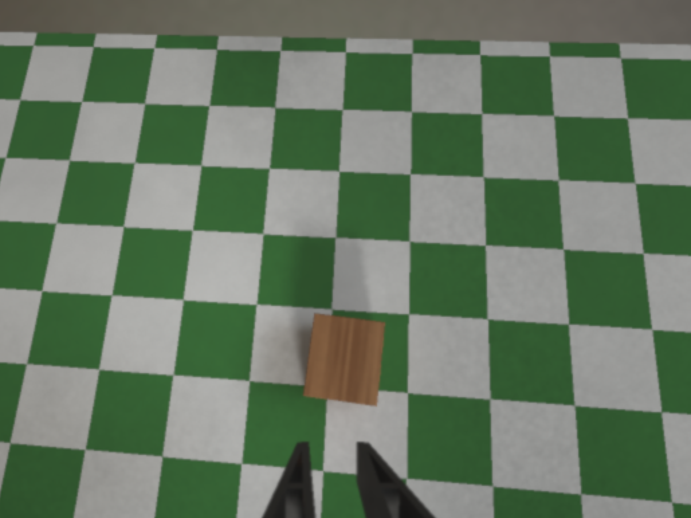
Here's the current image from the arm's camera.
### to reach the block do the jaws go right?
Yes.

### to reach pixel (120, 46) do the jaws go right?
No.

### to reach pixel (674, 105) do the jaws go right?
Yes.

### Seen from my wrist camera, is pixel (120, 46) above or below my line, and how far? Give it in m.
up 0.173

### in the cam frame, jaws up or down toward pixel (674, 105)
up

